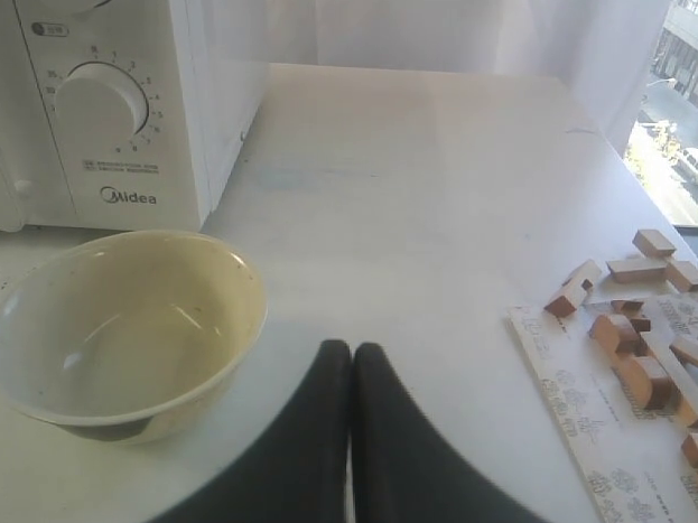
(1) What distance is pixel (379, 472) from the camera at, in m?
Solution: 0.072
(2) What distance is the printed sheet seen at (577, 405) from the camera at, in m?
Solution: 0.320
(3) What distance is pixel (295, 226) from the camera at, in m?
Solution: 0.446
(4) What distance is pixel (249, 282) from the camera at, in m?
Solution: 0.309
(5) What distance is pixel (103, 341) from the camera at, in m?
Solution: 0.320
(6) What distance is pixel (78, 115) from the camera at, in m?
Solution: 0.318
